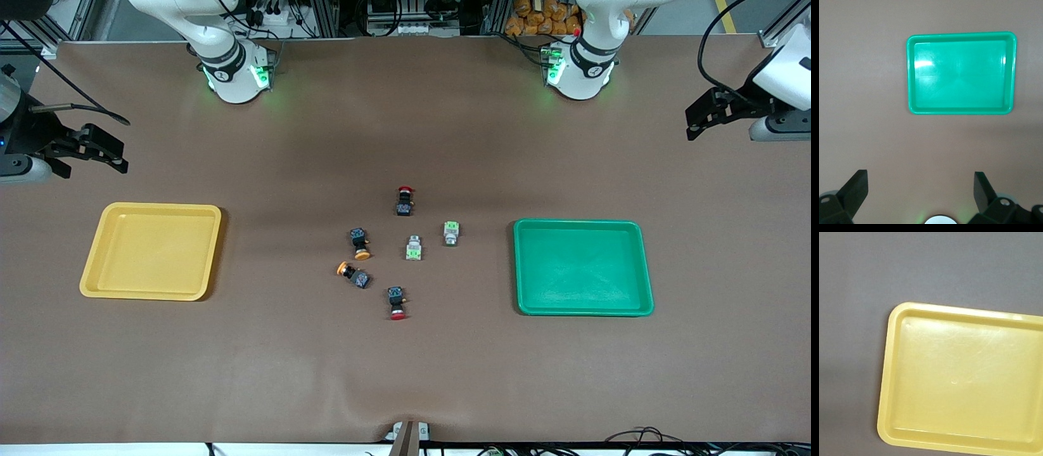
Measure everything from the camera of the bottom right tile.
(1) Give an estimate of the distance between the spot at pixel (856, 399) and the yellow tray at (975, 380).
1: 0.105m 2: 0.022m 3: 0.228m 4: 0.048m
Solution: 3
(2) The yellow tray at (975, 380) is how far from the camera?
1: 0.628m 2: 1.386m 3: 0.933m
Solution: 1
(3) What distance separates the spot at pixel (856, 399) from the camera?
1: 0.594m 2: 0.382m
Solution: 1
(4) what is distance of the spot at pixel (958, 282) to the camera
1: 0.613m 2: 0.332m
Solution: 1
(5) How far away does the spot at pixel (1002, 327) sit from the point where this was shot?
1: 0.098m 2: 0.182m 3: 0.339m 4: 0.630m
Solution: 4
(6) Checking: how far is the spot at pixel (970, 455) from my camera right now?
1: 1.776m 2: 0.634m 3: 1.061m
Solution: 2
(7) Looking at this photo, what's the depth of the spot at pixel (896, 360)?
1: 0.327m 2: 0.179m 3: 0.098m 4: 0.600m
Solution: 4
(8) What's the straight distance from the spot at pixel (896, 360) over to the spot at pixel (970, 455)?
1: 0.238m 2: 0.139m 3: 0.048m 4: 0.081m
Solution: 1
